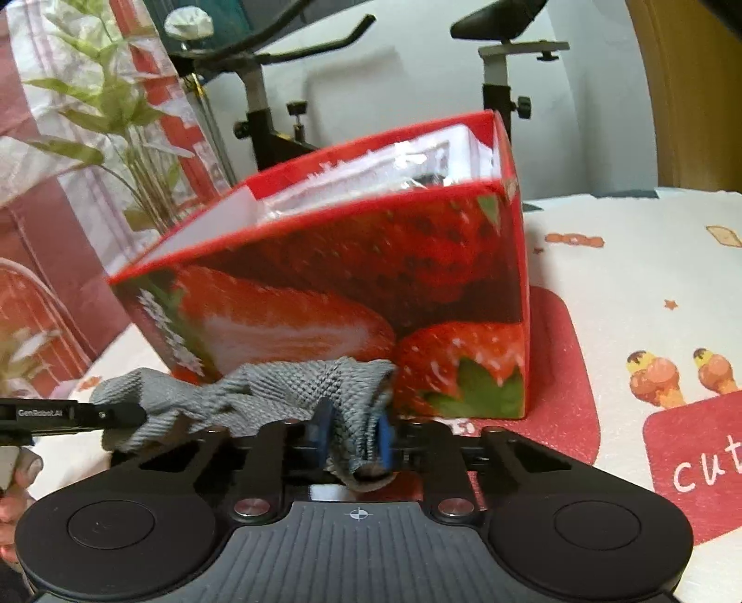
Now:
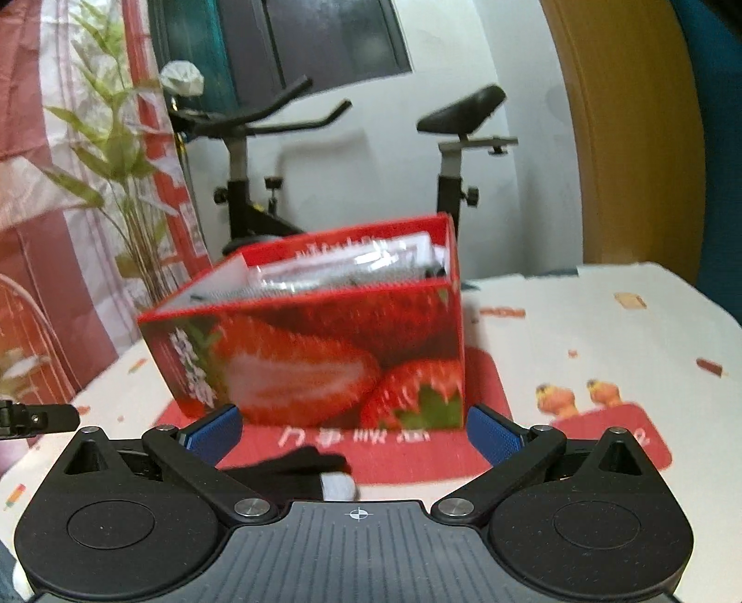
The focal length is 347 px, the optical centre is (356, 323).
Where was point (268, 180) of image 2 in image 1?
[290, 105]
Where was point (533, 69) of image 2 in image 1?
out of view
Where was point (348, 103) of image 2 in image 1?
[371, 18]
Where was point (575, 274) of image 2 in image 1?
[655, 197]
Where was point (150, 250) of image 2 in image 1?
[163, 197]
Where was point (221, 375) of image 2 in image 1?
[199, 340]
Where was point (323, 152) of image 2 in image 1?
[352, 72]
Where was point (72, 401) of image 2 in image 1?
[87, 372]
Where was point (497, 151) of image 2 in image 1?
[547, 56]
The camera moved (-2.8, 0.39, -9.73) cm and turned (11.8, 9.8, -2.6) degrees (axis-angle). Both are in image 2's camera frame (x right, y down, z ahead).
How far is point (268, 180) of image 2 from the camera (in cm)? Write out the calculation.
In image 1: (290, 105)
Lens distortion: too large to triangulate
Depth ~ 86.4 cm
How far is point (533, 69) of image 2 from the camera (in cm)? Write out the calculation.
In image 1: out of view, so can't triangulate
Depth ~ 54.8 cm
